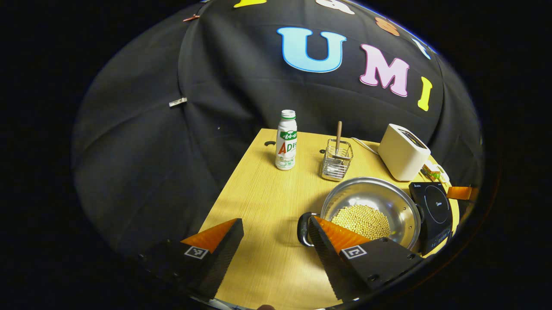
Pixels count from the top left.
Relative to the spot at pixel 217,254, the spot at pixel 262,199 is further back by 26.6 centimetres.
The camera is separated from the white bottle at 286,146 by 37.2 centimetres.
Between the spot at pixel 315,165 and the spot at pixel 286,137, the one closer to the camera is the spot at pixel 286,137.
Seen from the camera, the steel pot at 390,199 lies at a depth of 27.8 centimetres.
